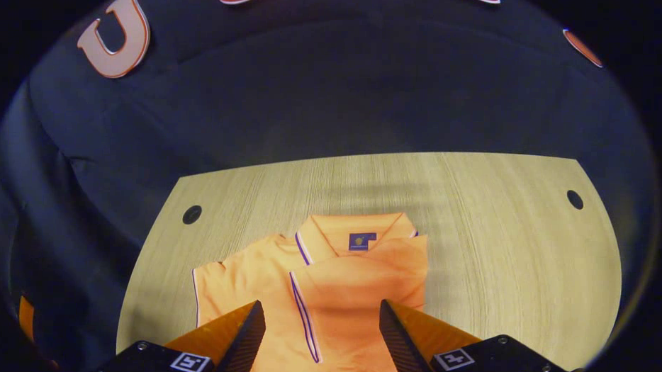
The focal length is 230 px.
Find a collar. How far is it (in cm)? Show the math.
Position in the image: (331, 236)
Edges: (296, 243), (408, 219)
Size in pixels = √((408 − 296)² + (243 − 219)²) = 115 px
Physical size ≈ 17.6 cm
Depth = focal length × physical size ÷ size in pixels = 230 × 17.6 ÷ 115 = 35.2 cm
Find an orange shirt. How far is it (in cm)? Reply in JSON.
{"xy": [324, 312], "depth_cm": 26.9}
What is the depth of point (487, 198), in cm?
32.4
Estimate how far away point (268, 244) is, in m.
0.354
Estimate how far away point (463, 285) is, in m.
0.249
